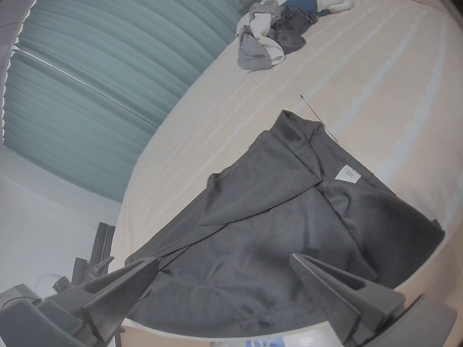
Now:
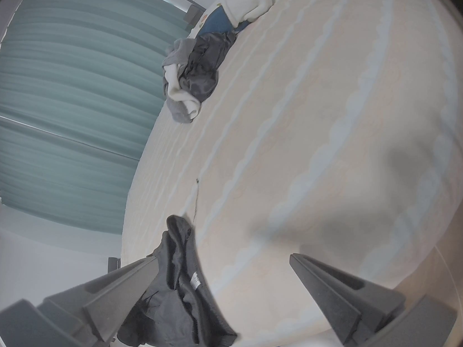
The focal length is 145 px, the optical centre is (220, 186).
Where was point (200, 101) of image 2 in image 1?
[285, 53]
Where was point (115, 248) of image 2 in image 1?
[110, 214]
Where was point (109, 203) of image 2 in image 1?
[114, 166]
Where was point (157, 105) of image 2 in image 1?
[192, 75]
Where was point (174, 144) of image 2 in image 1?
[239, 87]
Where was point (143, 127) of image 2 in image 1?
[172, 94]
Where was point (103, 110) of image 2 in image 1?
[135, 67]
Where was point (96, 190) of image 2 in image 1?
[104, 149]
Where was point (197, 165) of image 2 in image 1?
[297, 91]
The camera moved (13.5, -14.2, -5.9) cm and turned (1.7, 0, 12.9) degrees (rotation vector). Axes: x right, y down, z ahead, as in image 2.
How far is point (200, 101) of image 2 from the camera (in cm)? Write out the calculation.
Same point in image 1: (285, 53)
Lens distortion: too large to triangulate
Depth by eye: about 33.3 cm
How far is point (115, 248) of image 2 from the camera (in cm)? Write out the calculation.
Same point in image 1: (110, 214)
Lens distortion: too large to triangulate
Depth by eye: about 209.6 cm
